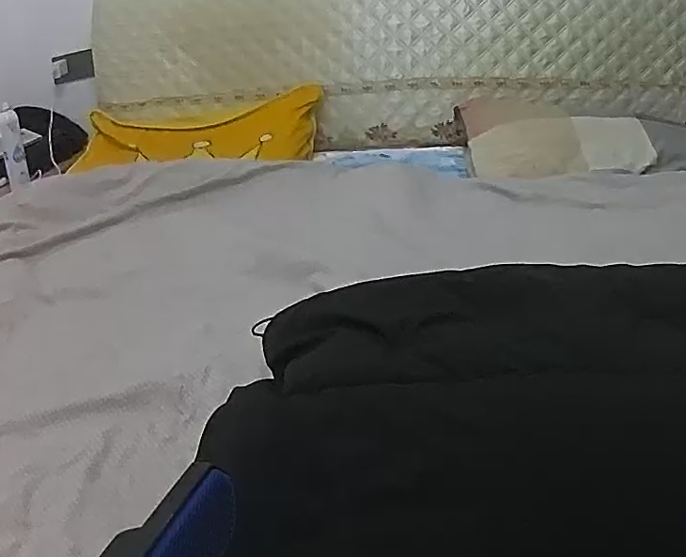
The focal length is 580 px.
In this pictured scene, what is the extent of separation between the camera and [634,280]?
17.25 inches

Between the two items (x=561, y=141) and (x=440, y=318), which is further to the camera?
(x=561, y=141)

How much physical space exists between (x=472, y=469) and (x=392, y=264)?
0.51m

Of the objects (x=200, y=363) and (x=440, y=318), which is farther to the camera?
(x=200, y=363)

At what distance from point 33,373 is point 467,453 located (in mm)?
584

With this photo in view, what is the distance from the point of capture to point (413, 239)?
0.87 m

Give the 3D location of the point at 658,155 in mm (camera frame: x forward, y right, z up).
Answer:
(1084, 664, 274)

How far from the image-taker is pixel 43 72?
5.001 ft

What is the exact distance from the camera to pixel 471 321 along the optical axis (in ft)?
1.40

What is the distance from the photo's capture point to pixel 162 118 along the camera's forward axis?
1416 mm

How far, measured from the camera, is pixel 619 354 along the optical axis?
368mm

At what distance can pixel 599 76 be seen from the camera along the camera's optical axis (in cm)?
129.4

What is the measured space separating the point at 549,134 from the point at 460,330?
89.4cm

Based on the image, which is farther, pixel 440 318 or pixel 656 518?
pixel 440 318

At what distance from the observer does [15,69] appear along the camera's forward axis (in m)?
1.52

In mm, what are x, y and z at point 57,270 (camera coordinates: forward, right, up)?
(900, -491, 16)

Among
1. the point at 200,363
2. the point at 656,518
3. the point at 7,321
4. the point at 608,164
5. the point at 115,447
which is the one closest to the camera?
the point at 656,518

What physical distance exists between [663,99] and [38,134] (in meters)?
1.73

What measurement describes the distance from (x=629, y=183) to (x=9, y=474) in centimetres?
110.9

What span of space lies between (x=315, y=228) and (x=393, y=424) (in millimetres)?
606

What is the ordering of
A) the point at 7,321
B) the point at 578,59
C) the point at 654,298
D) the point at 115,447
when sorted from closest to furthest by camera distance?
the point at 654,298 < the point at 115,447 < the point at 7,321 < the point at 578,59

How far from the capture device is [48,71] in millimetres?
1522

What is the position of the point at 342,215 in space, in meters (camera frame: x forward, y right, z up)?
(0.965, -0.002, 0.105)
